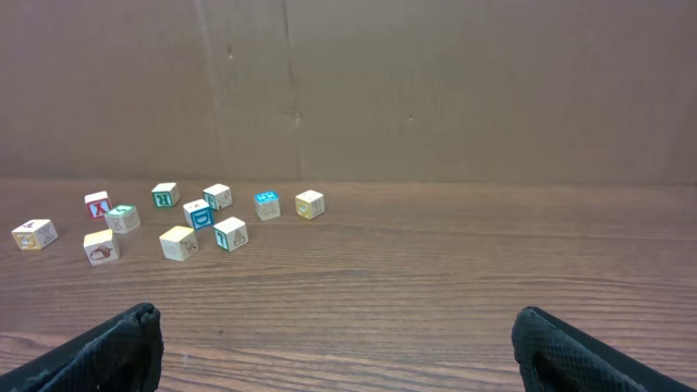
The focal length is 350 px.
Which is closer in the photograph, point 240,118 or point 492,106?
point 492,106

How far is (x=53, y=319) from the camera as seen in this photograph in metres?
0.359

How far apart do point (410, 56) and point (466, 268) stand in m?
0.324

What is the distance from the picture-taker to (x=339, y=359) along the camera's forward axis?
303 millimetres

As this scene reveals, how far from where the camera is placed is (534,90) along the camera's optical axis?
0.536m

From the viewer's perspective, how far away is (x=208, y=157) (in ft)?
2.182

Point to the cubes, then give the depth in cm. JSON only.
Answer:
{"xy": [199, 215], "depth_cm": 50.6}

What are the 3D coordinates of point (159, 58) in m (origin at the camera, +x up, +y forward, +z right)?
(0.229, 0.589, -0.312)

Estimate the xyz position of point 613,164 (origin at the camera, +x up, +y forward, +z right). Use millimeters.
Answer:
(48, 570, 437)

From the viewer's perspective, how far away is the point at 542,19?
493 mm

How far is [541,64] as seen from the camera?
1.702ft

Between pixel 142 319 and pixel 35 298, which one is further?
pixel 35 298

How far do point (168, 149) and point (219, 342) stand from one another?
469 millimetres

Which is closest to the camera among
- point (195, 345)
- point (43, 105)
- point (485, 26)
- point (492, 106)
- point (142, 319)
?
point (142, 319)

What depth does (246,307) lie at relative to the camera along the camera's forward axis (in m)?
0.364

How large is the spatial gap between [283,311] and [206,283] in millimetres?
107

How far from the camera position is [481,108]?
557 millimetres

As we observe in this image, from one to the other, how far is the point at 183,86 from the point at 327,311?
472 millimetres

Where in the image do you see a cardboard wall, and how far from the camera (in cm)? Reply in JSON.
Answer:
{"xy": [437, 88], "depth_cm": 55.1}
